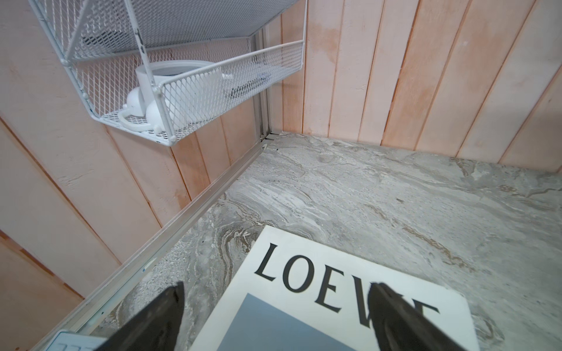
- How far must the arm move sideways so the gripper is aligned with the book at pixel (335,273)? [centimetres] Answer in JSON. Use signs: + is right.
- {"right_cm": 4.9}
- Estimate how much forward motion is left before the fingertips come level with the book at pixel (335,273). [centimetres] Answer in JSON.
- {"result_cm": 5.2}
